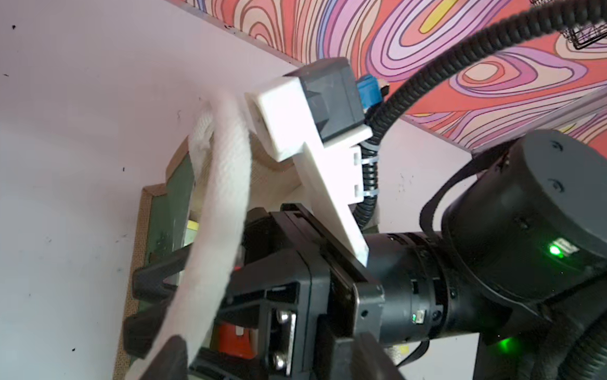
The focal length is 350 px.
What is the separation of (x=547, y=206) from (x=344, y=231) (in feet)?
0.268

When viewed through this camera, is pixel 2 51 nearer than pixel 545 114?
Yes

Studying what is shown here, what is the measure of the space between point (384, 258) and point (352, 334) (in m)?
0.046

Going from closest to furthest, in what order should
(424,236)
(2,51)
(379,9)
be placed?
1. (424,236)
2. (2,51)
3. (379,9)

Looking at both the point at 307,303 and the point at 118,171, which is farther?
the point at 118,171

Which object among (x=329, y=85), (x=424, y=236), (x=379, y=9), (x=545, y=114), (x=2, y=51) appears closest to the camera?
(x=329, y=85)

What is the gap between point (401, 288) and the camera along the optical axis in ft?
0.608

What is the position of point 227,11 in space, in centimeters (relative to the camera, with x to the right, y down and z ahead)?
(-14.9, -32.4, 64.1)

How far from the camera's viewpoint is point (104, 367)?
14.53 inches

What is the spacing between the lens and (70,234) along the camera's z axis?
15.06 inches

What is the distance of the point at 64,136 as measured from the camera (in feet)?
1.338

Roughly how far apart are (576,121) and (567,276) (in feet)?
2.869

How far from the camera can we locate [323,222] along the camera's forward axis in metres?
0.180

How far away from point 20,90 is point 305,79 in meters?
0.436

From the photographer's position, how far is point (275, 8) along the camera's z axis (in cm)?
64.2

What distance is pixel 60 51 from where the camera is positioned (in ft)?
1.423

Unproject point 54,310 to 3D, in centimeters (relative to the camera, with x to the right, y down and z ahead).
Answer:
(-26.3, 11.8, 35.5)

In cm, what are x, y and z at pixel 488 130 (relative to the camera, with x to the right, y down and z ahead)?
(47.0, -14.7, 94.6)

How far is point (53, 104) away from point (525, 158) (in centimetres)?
49.2

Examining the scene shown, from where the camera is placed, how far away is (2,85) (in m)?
0.382

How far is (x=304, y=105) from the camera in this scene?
0.145m

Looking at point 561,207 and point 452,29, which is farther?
point 452,29

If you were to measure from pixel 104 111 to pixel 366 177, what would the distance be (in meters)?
0.416
